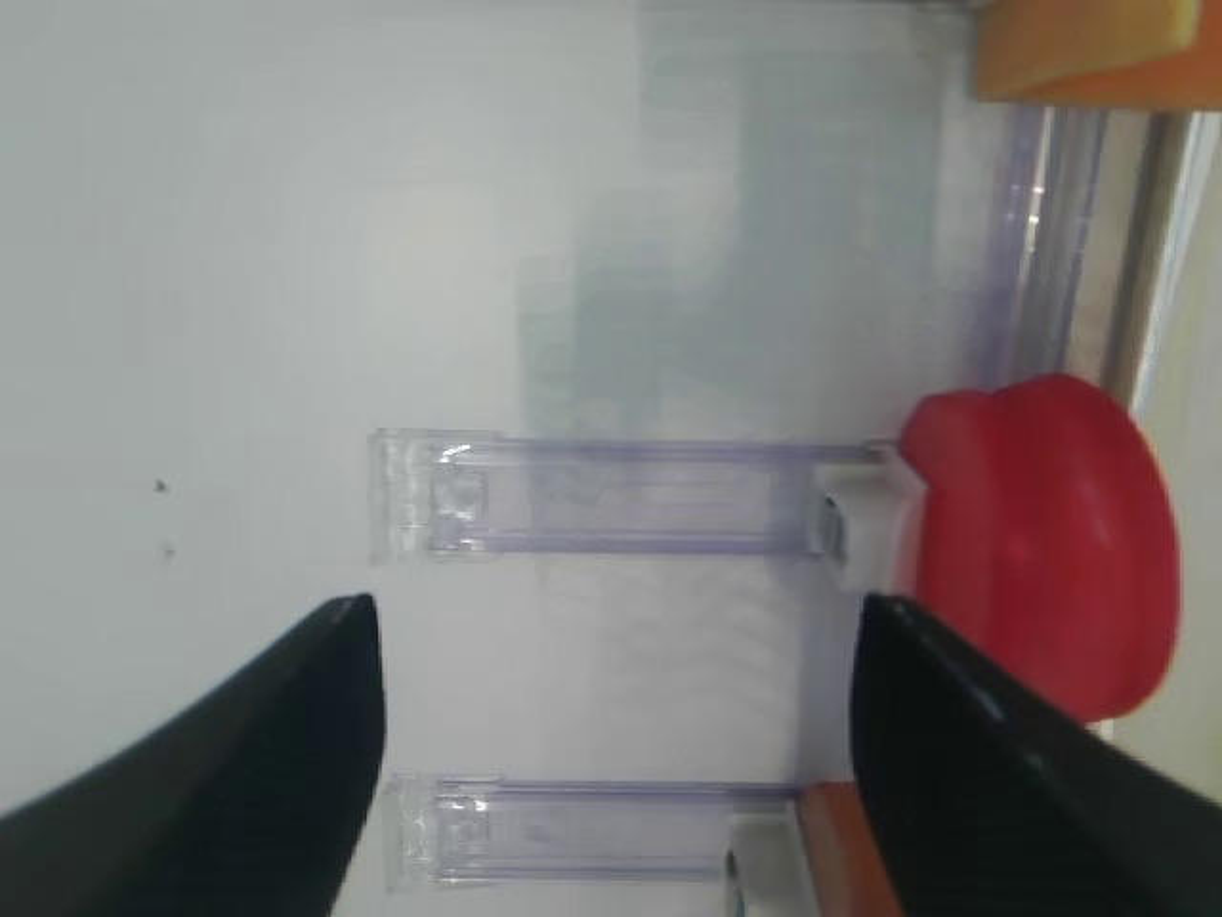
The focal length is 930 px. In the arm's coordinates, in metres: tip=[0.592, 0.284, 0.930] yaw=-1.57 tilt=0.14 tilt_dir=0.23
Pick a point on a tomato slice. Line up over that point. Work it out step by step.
Tomato slice: pixel (1041, 545)
Going straight down, the gripper lands at: (627, 388)
Gap right in the image ≈ 0.086 m
Gap up in the image ≈ -0.016 m
Image right, in the arm's axes = (cos(yaw), sin(yaw)) = (cos(-1.57), sin(-1.57)) = (0.001, -1.000)
Image up, in the arm's axes = (-sin(yaw), cos(yaw)) = (1.000, 0.001)
Move = gap right × image right + gap up × image up = 0.086 × (0.001, -1.000) + (-0.016) × (1.000, 0.001) = (-0.016, -0.086) m
Goal = tip + move = (0.592, 0.284) + (-0.016, -0.086) = (0.576, 0.198) m
Distance to move = √((-0.016)² + (-0.086)²) = 0.087 m
Lined up before the move (within 0.02 m)? 0.087 ≥ 0.02, so no
